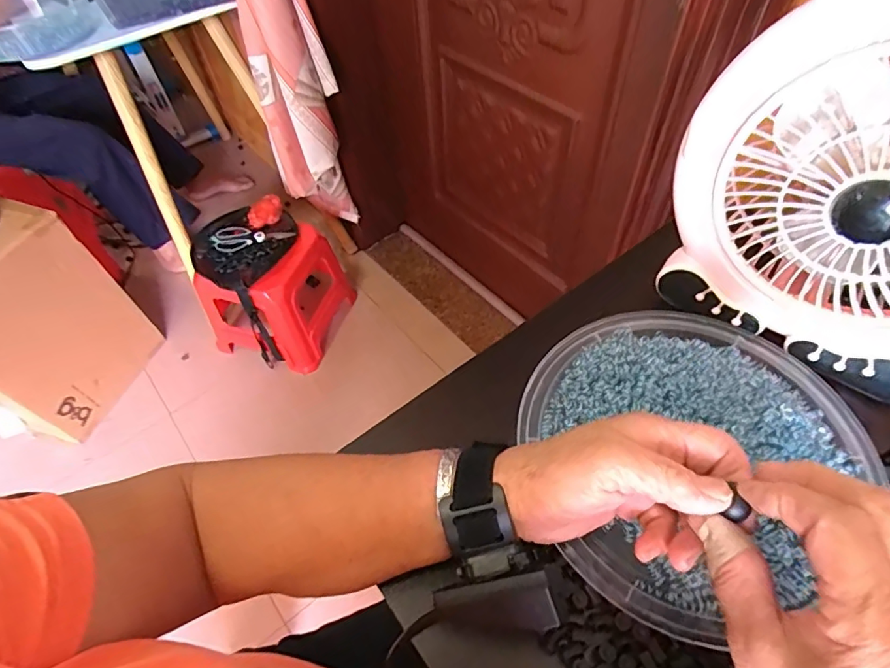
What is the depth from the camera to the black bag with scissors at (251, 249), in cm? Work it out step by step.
Opposite edges: (193, 240), (296, 240)
Actual span across the line of sight ≈ 25.0 cm
Span in pixels = 296 - 193 = 103 px
Focal length ≈ 500 px
Depth = focal length · actual span / span in pixels = 500 · 25.0 / 103 = 121.4 cm
